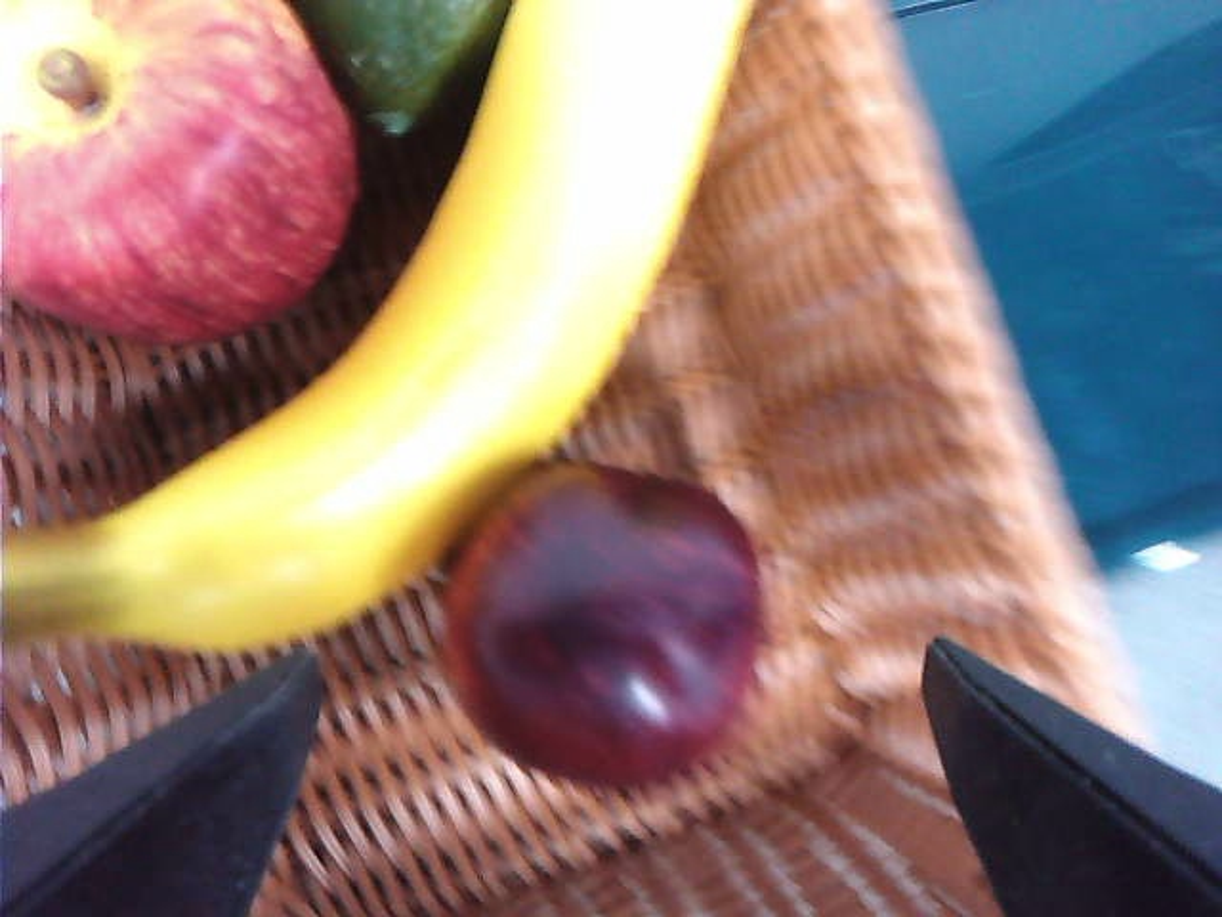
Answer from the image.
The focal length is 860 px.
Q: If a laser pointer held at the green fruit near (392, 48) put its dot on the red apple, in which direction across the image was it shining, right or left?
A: Left.
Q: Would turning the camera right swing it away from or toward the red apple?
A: Away from.
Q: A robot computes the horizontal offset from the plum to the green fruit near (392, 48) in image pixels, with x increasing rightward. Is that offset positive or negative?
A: Negative.
